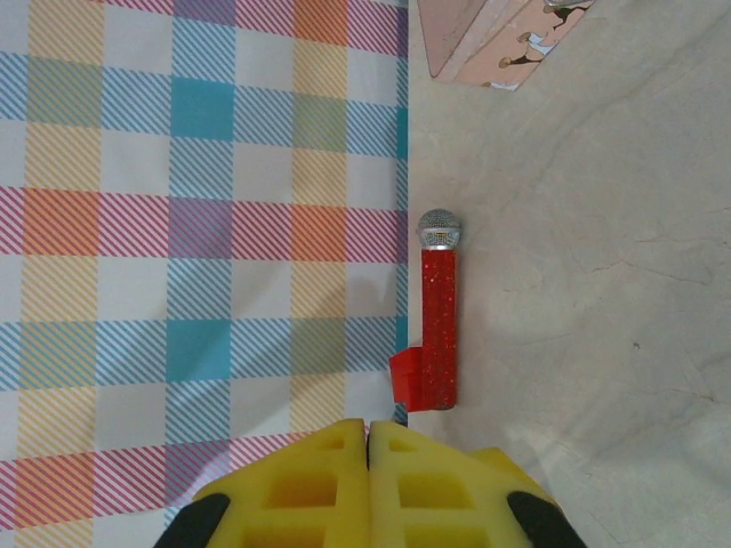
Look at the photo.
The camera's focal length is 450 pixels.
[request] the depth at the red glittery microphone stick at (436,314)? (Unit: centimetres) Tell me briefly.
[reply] Depth: 52 centimetres.
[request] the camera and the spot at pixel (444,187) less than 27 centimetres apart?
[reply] Nope
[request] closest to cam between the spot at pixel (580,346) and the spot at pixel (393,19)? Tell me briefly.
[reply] The spot at pixel (580,346) is in front.
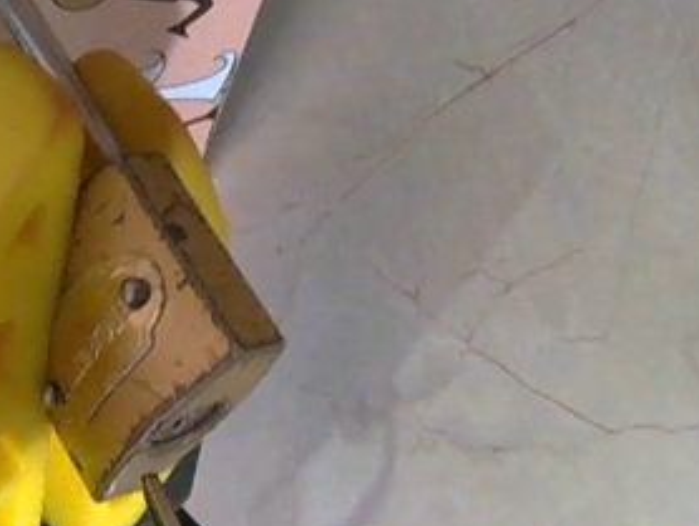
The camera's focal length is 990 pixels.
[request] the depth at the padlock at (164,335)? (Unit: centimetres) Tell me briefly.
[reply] Depth: 10 centimetres.
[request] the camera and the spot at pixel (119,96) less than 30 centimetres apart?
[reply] Yep
